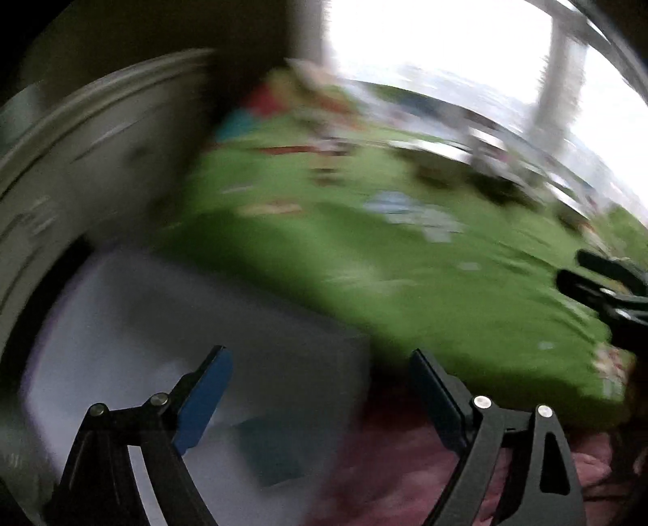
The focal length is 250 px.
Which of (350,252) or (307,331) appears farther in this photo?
(350,252)

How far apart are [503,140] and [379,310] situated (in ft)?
1.97

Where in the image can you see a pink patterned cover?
(405, 465)

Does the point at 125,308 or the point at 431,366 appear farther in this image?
the point at 125,308

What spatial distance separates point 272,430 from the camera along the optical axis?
16.2 cm

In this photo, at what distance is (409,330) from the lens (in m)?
0.17

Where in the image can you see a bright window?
[465, 48]

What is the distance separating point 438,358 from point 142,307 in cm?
27.2

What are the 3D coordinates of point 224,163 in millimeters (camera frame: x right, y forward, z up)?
(-102, 232, 123)

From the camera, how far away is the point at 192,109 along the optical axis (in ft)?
1.16

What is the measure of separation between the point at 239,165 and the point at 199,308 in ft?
0.50

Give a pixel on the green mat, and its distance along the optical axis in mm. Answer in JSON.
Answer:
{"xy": [405, 263], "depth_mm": 201}

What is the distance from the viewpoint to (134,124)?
255mm

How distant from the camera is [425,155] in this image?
0.893ft

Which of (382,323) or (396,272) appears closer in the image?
(382,323)

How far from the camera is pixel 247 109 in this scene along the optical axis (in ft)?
0.86

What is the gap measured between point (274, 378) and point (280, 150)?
25.5cm

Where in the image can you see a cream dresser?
[60, 153]

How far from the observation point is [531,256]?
0.694 ft

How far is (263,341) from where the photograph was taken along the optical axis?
180 mm

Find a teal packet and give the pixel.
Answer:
(271, 449)

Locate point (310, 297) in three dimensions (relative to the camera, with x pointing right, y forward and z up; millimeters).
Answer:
(-7, 171, -12)
